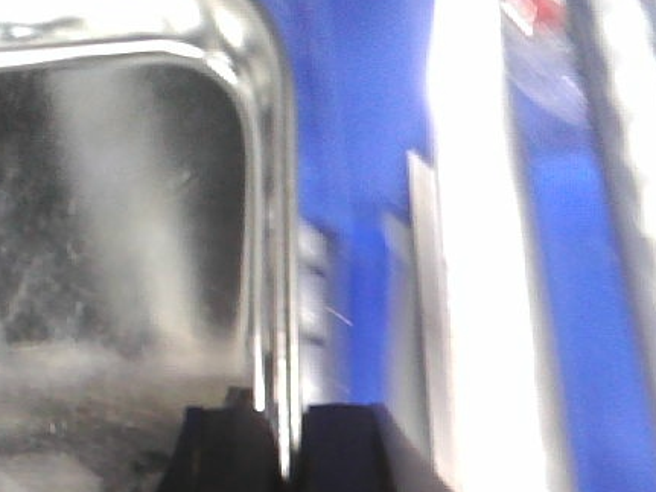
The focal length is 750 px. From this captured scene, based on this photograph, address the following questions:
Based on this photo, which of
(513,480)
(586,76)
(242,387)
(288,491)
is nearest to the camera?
(288,491)

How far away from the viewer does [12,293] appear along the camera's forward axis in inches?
6.73

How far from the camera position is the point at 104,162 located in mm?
172

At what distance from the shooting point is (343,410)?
117 mm

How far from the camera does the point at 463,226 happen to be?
361mm

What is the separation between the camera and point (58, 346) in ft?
0.55

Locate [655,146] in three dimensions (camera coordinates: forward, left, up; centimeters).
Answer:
(36.8, -15.2, 4.6)

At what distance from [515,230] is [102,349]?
236 mm

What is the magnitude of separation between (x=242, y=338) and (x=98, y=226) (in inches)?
1.72

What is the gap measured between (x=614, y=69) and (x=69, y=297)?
0.32 metres

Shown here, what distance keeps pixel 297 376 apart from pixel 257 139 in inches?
2.31

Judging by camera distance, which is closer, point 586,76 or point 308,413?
point 308,413

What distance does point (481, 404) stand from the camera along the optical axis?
1.037ft

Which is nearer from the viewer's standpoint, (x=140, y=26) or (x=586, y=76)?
(x=140, y=26)

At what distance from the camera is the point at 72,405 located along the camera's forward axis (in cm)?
16.4

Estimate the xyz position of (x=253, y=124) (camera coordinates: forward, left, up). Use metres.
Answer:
(0.170, 0.017, 0.028)

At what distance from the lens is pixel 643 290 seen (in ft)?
1.09

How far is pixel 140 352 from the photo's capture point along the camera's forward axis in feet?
0.54

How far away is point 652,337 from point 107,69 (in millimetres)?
247

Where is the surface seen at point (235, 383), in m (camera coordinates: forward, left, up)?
(0.159, 0.020, -0.029)

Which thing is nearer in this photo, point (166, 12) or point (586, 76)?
point (166, 12)

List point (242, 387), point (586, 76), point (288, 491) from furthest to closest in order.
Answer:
point (586, 76)
point (242, 387)
point (288, 491)

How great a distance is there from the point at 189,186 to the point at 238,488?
9.0cm
